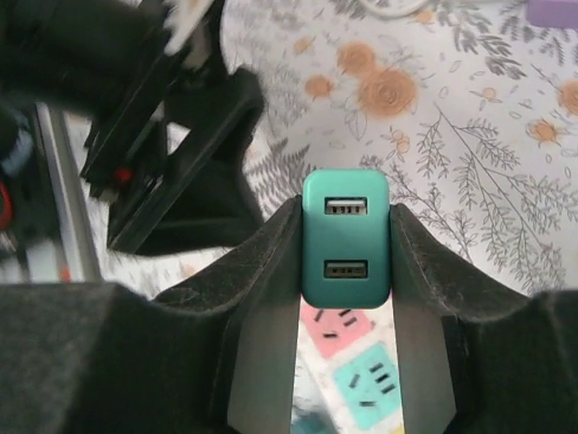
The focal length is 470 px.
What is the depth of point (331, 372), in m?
0.266
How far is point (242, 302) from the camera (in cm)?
7.0
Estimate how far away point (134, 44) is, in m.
0.191
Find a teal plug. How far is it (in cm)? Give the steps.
Position in the image: (344, 237)
Endpoints: (345, 170), (345, 308)
Span in pixels = 308 - 170 = 138 px
Actual span ≈ 3.9 cm
Depth = focal length · actual span / span in pixels = 470 · 3.9 / 138 = 13.3 cm
